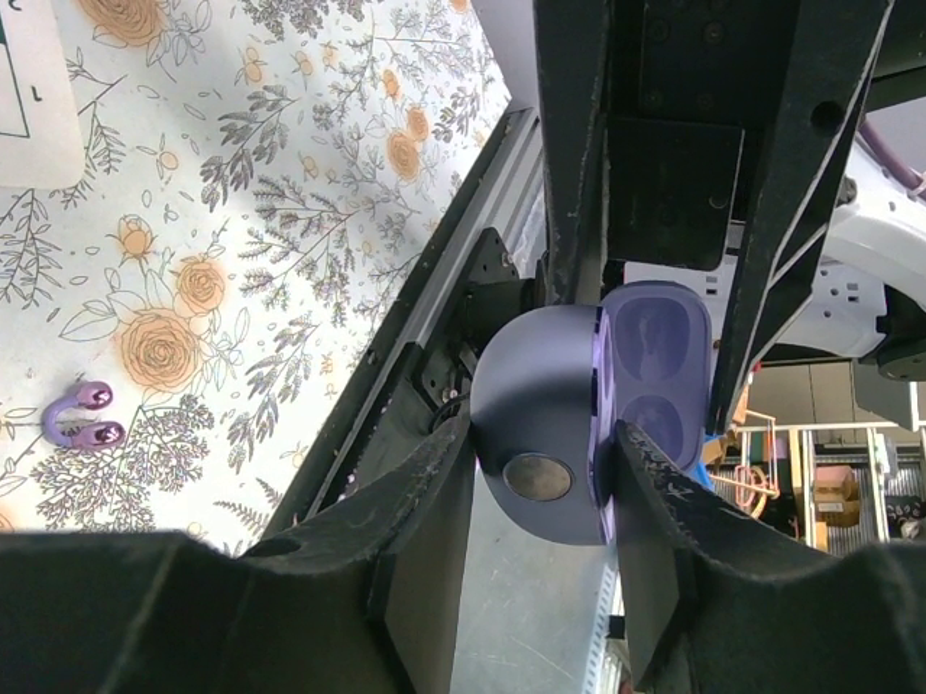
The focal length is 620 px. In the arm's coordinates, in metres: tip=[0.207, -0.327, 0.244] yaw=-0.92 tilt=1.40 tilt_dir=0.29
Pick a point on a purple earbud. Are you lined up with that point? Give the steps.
Purple earbud: at (102, 434)
Where the gripper would land if lowered straight down: (17, 472)
Offset right in the image ≈ 0.021 m
Offset up in the image ≈ 0.017 m
Image right, in the arm's axes = (cos(yaw), sin(yaw)) = (cos(-0.92), sin(-0.92)) = (0.606, -0.796)
Image up, in the arm's axes = (-sin(yaw), cos(yaw)) = (0.796, 0.606)
Move = offset right × image right + offset up × image up = 0.021 × (0.606, -0.796) + 0.017 × (0.796, 0.606) = (0.026, -0.006) m
New position = tip + move = (0.207, -0.327) + (0.026, -0.006) = (0.233, -0.333) m
Length of the move = √(0.026² + (-0.006)²) = 0.027 m
Lined up (within 0.02 m)? 0.027 ≥ 0.02, so no
